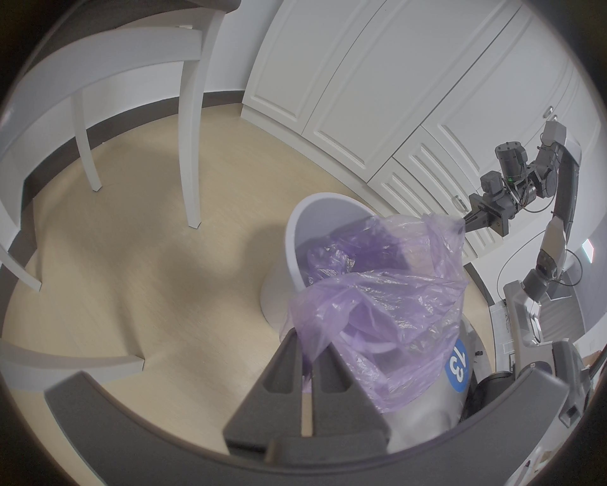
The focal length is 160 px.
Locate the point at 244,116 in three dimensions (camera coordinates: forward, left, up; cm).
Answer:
(75.2, 33.2, 72.0)

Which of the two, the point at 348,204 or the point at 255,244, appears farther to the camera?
the point at 255,244

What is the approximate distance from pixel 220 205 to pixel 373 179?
667 mm

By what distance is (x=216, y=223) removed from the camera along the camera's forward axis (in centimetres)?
39.9

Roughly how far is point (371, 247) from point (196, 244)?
1.227ft

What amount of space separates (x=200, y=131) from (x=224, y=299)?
72.0 centimetres

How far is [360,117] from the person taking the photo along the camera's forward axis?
557 millimetres

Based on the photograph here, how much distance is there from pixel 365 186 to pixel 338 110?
0.380m

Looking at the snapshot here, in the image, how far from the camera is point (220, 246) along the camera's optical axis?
1.229 feet

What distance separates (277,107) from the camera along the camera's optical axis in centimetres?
65.6

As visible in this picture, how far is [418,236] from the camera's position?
0.216m

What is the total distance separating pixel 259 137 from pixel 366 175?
55.5cm

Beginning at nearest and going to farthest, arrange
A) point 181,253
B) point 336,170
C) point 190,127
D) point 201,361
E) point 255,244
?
1. point 190,127
2. point 201,361
3. point 181,253
4. point 255,244
5. point 336,170

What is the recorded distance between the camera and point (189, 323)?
0.264 meters

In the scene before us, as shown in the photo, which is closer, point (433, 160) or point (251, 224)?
point (251, 224)

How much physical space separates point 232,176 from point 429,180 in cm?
80.9

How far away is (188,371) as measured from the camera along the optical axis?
216mm

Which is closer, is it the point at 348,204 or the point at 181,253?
the point at 348,204

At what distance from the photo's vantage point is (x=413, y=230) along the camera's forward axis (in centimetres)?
22.2

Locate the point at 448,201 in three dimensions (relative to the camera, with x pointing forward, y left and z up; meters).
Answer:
(0.597, -0.681, 0.199)

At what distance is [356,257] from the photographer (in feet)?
0.841

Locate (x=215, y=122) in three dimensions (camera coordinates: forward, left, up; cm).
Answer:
(63.8, 43.5, 60.7)

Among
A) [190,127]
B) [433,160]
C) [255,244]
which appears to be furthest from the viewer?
[433,160]
